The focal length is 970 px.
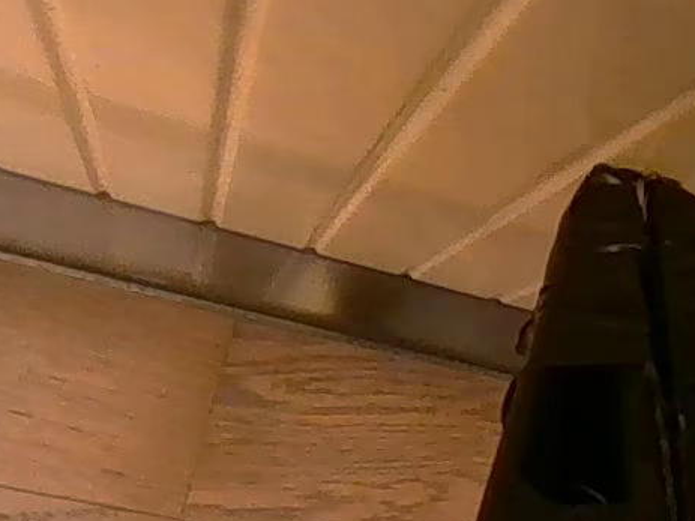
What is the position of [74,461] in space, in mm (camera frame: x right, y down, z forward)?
(-118, 90, 466)

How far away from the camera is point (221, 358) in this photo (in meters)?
0.48

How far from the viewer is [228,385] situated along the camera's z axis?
480mm

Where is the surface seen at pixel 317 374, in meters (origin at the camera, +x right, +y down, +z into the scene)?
(-0.012, 0.056, 0.486)

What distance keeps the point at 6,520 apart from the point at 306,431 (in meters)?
0.13

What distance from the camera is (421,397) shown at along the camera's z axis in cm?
49.2

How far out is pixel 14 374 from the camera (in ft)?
1.54

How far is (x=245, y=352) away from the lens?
0.48 m

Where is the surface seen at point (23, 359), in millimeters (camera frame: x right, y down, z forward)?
(-141, 44, 470)

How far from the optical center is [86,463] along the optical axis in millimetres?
466

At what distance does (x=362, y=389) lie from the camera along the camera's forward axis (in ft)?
1.60

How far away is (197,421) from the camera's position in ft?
1.56

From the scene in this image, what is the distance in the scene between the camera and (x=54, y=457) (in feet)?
1.53
